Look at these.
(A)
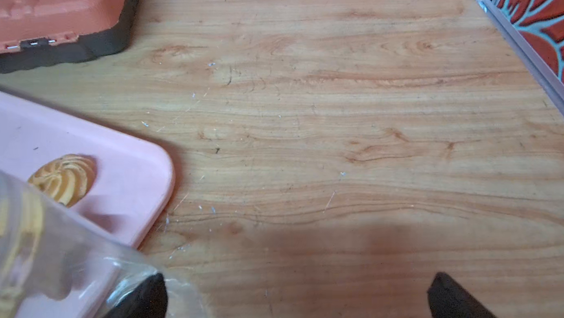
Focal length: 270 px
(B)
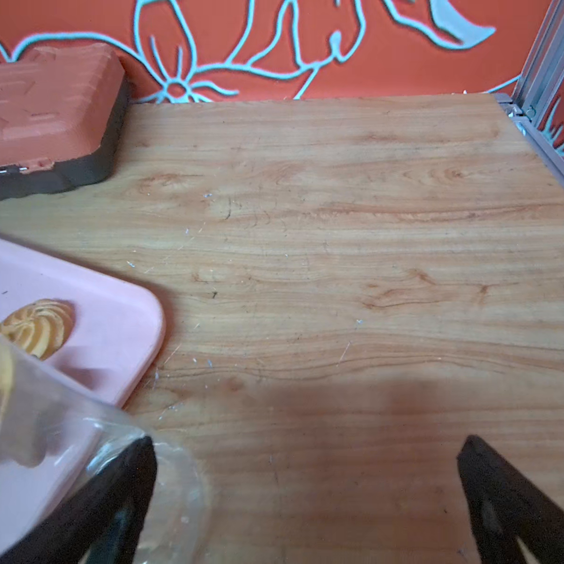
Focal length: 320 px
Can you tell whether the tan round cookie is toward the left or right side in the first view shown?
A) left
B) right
A)
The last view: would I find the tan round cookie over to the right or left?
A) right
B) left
B)
